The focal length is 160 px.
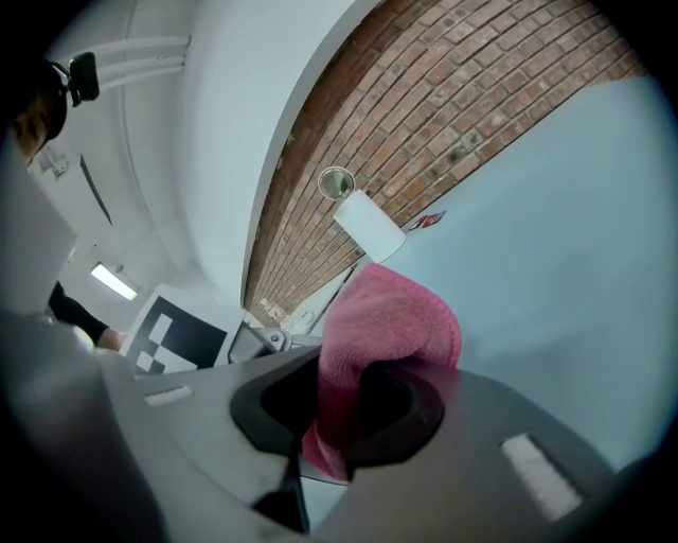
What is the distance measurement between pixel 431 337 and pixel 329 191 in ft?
1.891

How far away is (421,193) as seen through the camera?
543 millimetres

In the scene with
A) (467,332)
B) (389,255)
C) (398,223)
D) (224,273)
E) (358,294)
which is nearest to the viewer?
(358,294)

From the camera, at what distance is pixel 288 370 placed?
0.062m

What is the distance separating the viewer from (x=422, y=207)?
571 millimetres

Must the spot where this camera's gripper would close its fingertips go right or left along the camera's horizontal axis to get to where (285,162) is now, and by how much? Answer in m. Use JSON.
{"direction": "left", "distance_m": 0.297}

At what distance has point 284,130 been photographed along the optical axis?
1.797ft

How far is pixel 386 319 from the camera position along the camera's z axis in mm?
86

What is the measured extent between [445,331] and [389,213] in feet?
2.109

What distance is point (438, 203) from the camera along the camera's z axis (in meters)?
0.491

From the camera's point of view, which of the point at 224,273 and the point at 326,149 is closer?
the point at 326,149

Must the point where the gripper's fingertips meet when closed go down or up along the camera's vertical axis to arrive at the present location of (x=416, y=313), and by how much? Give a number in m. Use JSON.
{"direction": "up", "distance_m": 0.025}

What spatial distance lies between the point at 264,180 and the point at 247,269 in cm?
122.9

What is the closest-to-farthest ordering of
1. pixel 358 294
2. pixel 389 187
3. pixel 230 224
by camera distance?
pixel 358 294, pixel 389 187, pixel 230 224

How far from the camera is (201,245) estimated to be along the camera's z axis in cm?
188.8

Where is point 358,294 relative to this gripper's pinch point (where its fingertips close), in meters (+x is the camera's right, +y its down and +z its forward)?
(0.018, -0.034, 0.001)

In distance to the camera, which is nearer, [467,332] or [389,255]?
[467,332]

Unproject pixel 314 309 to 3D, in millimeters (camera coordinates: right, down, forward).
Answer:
(-145, 216, 778)

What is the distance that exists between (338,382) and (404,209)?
26.14 inches

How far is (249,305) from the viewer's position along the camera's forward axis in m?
2.920

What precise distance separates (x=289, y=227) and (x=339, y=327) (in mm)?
1016

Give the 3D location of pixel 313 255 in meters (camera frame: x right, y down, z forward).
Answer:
(-0.200, -0.074, 1.047)

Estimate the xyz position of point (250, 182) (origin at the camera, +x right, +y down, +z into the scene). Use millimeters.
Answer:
(-506, -456, 743)

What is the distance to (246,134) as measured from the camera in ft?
1.860

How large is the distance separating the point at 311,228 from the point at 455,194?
731 mm

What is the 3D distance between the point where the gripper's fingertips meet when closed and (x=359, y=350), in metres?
0.036

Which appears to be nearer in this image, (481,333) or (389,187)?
(481,333)
